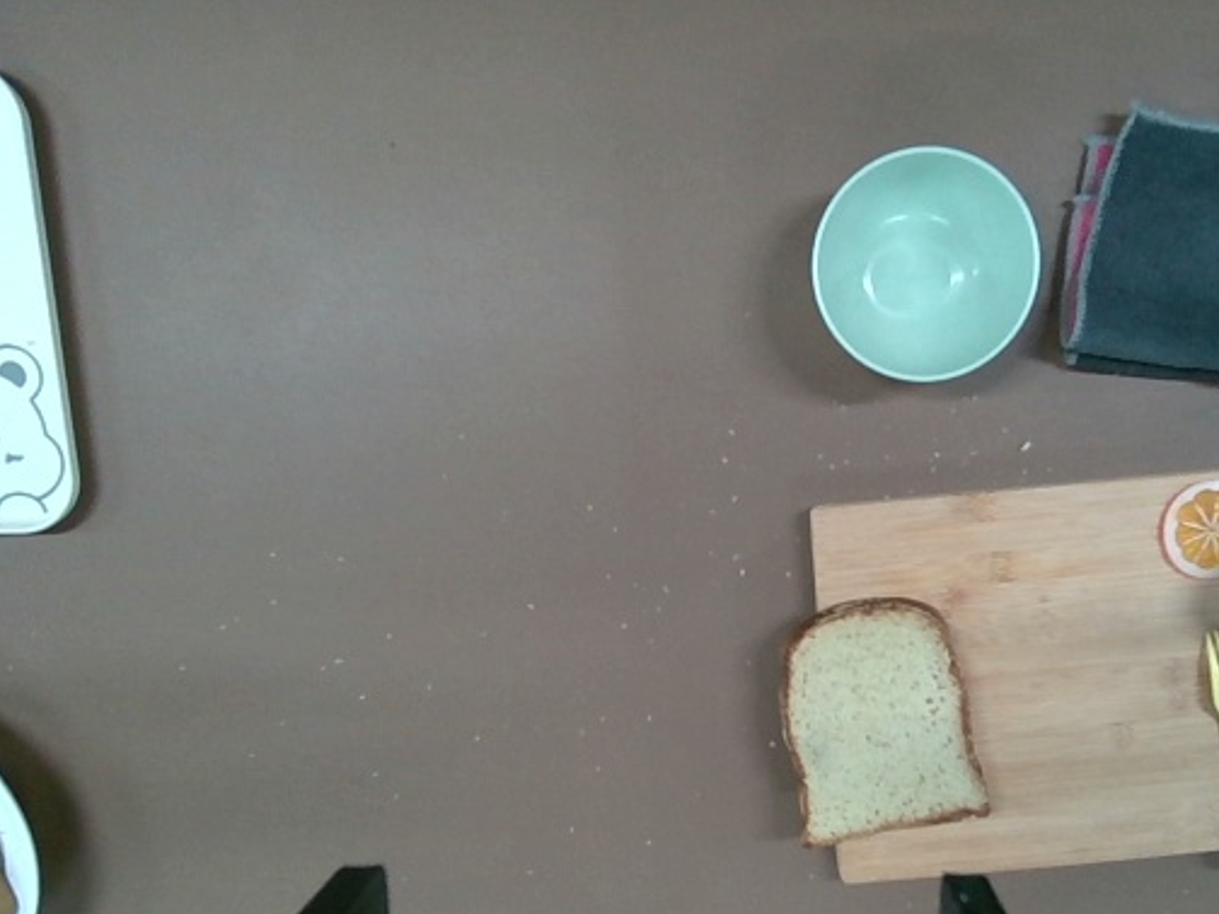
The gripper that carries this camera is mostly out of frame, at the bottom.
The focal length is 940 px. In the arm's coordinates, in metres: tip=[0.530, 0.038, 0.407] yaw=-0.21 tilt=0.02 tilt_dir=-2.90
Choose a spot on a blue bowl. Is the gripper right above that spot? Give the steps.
Blue bowl: at (925, 243)
Going straight down, the gripper lands at: (723, 568)
Gap right in the image: about 0.118 m
Gap up in the image: about 0.187 m
Image right, in the arm's axes = (cos(yaw), sin(yaw)) = (cos(-0.21), sin(-0.21)) = (0.978, -0.208)
Image up, in the arm's axes = (-sin(yaw), cos(yaw)) = (0.208, 0.978)
Move = gap right * image right + gap up * image up = 0.118 * (0.978, -0.208) + 0.187 * (0.208, 0.978) = (0.154, 0.158) m
New position = tip + move = (0.530, 0.038) + (0.154, 0.158) = (0.684, 0.196) m
Distance to move = sqrt(0.154^2 + 0.158^2) = 0.221 m
Lined up (within 0.02 m)? 0.221 >= 0.02, so no
